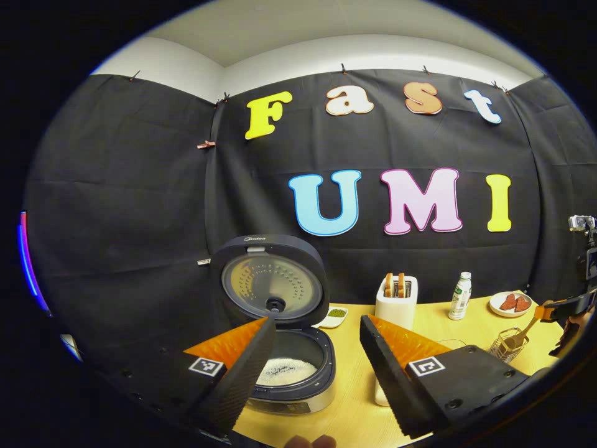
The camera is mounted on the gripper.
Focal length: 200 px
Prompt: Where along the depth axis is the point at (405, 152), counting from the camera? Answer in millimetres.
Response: 727

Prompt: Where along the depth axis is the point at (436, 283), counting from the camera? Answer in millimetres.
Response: 677

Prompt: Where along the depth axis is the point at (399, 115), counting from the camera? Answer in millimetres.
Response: 718

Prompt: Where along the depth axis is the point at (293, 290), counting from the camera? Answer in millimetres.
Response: 395

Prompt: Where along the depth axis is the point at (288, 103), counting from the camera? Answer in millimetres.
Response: 907

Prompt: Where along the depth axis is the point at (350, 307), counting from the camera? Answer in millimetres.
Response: 754

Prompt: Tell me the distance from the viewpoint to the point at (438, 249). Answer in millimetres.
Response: 680

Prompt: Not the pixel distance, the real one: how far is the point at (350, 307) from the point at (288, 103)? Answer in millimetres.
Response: 1198

